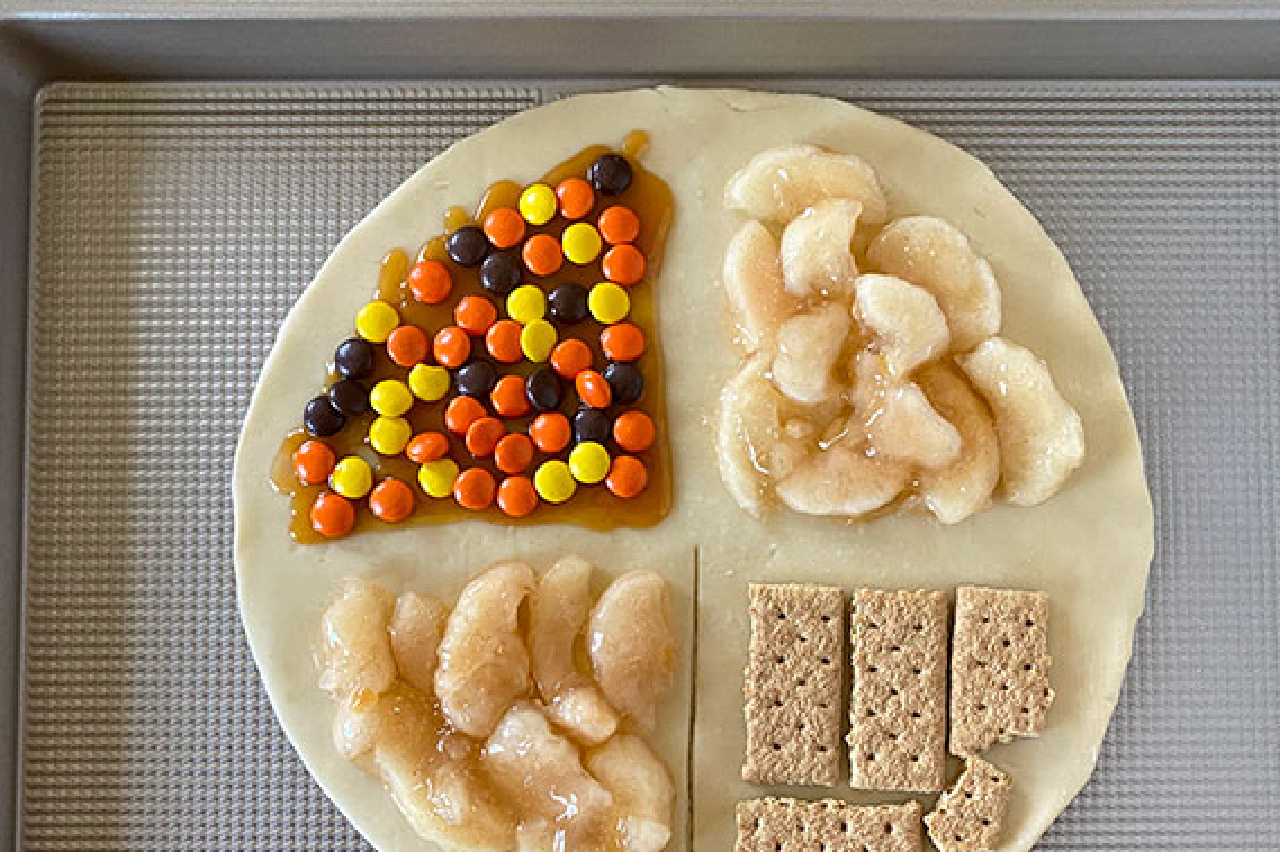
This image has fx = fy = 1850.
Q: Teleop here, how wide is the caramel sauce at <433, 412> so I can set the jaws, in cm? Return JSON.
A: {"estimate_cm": 11.7}
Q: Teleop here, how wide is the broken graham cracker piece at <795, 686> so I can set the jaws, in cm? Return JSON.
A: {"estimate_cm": 3.0}
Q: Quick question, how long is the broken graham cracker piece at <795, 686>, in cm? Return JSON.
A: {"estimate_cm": 6.1}
